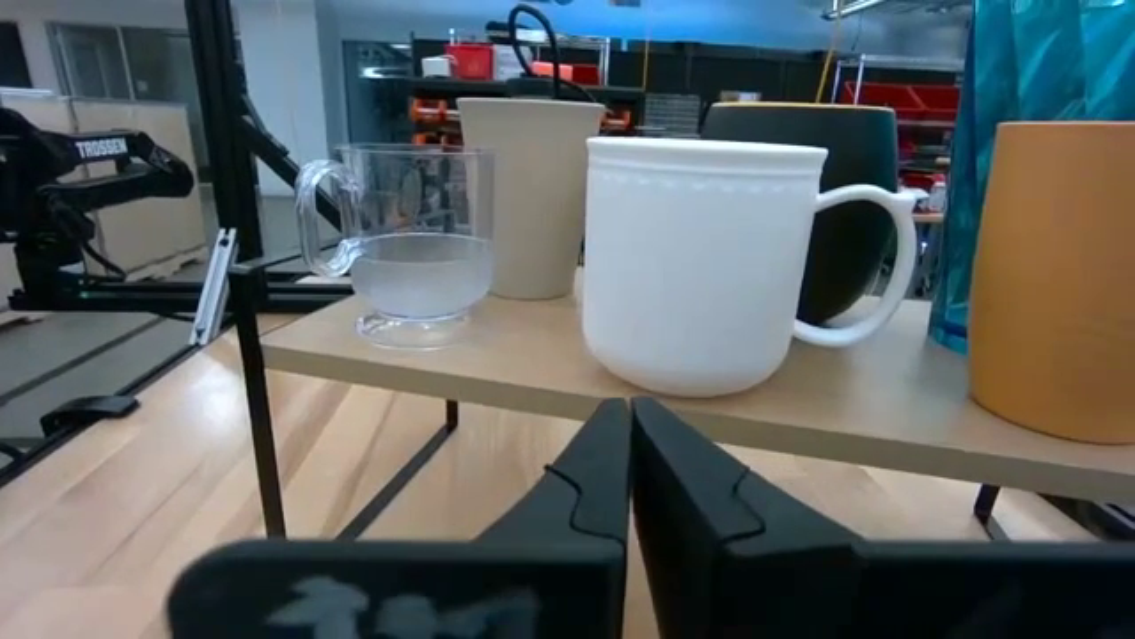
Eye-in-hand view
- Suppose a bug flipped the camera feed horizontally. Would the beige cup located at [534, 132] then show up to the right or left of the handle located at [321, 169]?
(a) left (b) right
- a
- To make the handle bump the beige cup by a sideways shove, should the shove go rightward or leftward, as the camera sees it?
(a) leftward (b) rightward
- b
